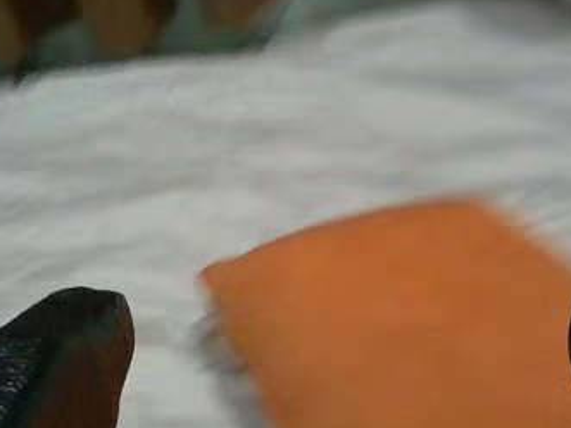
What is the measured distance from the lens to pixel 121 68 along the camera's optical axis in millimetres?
894

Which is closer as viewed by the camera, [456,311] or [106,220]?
[456,311]

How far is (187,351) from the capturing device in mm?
499

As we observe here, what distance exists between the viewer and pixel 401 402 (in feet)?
1.037

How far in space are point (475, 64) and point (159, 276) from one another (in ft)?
1.503

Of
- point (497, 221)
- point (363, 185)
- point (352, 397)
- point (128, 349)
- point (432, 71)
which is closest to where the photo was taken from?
point (128, 349)

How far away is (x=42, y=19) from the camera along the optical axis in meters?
0.890

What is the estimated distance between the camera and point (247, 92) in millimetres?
825

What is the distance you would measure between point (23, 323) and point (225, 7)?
805 millimetres

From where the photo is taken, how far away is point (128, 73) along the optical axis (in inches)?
34.84

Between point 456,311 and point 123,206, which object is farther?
point 123,206

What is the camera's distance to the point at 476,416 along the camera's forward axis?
296 millimetres

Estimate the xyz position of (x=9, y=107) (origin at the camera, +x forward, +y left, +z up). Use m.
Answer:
(0.881, 0.341, 0.131)

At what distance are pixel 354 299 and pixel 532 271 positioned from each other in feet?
0.340

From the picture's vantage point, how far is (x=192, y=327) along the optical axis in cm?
51.9

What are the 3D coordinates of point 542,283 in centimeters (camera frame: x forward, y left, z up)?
(38.0, -14.3, -3.9)

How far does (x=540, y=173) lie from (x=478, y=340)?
326mm

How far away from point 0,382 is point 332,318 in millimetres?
318

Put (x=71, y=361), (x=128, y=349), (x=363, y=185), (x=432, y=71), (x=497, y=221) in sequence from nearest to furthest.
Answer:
(x=71, y=361), (x=128, y=349), (x=497, y=221), (x=363, y=185), (x=432, y=71)

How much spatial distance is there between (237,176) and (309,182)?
76 millimetres

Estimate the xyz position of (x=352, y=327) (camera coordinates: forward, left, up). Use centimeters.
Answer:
(36.9, -3.6, -6.1)

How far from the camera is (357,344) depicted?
0.357m

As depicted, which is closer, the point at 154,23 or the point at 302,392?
the point at 302,392
